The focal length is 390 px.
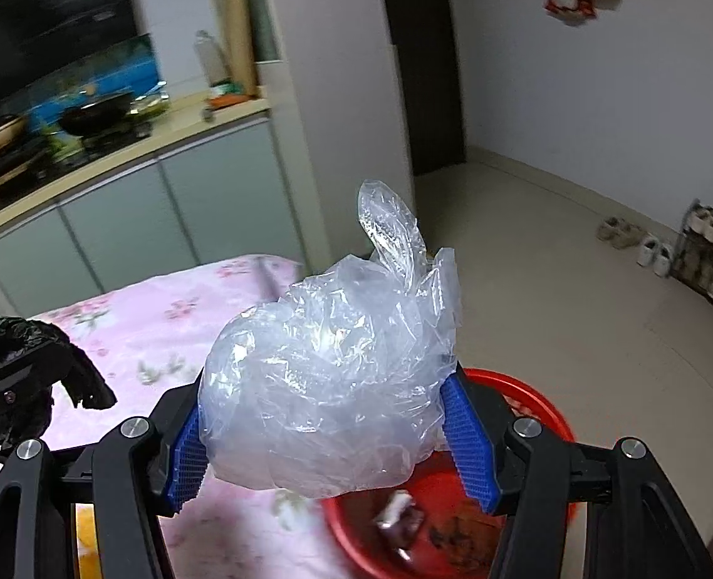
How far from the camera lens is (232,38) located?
1053 millimetres

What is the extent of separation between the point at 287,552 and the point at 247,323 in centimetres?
20.9

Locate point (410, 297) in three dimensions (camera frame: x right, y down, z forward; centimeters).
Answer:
(1.4, 0.2, 10.0)

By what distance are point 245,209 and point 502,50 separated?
1630 millimetres

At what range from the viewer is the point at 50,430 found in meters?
0.312

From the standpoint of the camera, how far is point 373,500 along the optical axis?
12.69 inches

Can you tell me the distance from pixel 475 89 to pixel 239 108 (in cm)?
159.4

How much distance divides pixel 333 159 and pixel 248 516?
0.945m

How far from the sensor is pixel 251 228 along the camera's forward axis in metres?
1.307

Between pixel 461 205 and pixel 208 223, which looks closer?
pixel 208 223

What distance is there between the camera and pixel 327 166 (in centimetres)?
103.0

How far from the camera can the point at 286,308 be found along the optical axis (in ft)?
0.345

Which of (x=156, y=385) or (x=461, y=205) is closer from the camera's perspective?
(x=156, y=385)

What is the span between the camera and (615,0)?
0.990 meters

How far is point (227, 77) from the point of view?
1.351 m

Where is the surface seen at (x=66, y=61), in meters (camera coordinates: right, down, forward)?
(-1.121, -0.870, 0.979)

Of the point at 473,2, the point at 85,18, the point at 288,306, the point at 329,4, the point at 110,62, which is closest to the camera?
the point at 288,306

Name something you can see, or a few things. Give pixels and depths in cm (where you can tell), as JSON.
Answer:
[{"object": "black wad", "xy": [82, 361], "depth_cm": 15.6}, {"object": "red basket", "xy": [542, 411]}, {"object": "pink cloth", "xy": [185, 323], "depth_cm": 42.9}, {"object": "clear bag", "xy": [329, 380]}]
